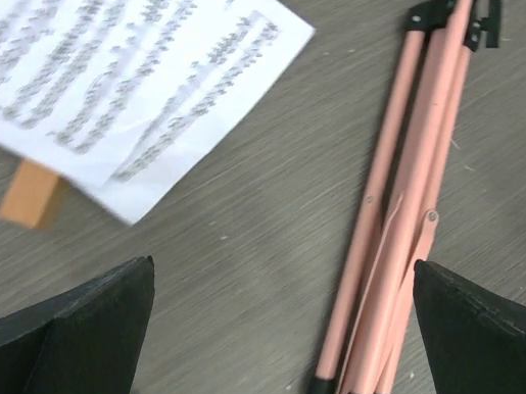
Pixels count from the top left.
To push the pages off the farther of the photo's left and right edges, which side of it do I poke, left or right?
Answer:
left
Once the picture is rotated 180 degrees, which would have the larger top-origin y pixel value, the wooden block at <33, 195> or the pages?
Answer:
the pages
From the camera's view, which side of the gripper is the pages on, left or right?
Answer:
left
